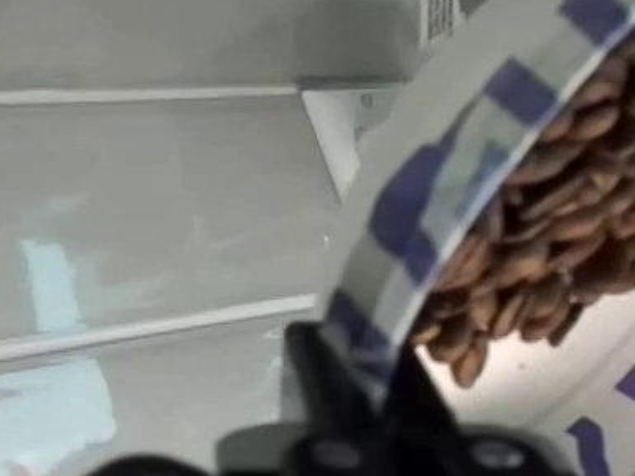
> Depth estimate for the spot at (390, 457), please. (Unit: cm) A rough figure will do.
13 cm.
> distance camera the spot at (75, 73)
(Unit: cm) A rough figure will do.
50 cm.
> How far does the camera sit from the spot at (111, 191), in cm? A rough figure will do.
48 cm.
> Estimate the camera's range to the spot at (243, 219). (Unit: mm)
521 mm.
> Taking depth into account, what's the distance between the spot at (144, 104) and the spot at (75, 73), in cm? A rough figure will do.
3 cm.
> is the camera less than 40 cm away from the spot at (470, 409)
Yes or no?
Yes.
